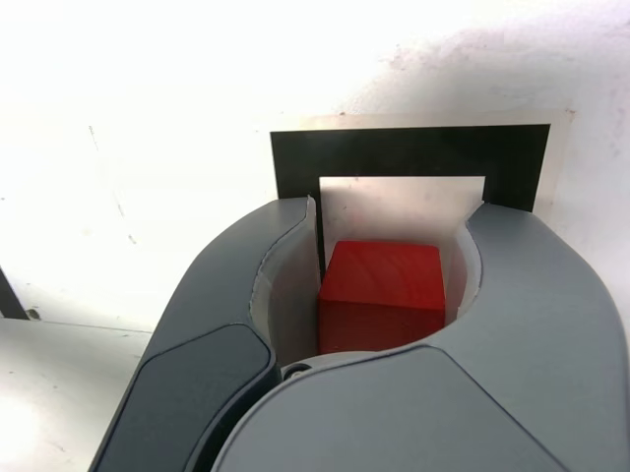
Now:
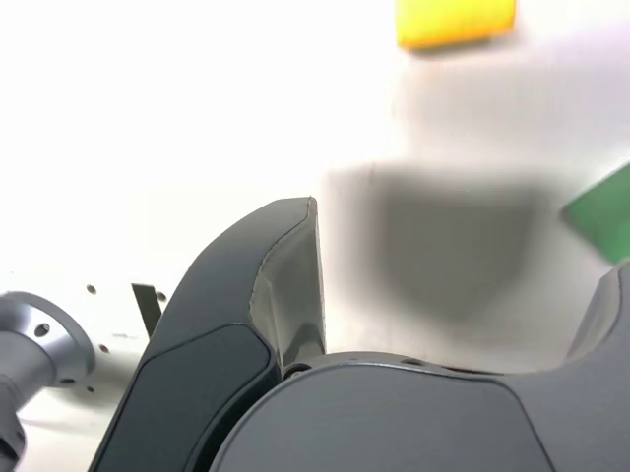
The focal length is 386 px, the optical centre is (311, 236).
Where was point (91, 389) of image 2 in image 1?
out of view
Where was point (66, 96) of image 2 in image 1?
out of view
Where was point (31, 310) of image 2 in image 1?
out of view
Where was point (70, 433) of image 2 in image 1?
out of view
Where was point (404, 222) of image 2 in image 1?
out of view
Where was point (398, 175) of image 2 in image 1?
out of view
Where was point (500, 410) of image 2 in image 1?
on the gripper
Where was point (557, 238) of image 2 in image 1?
out of view
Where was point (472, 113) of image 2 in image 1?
out of view
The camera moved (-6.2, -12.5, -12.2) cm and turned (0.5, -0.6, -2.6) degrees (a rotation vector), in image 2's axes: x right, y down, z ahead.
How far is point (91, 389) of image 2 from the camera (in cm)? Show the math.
Same point in image 1: out of view, so can't triangulate
Depth by eye ≈ 37.7 cm
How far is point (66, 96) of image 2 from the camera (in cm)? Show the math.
Same point in image 1: out of view, so can't triangulate
Depth by eye ≈ 23.2 cm
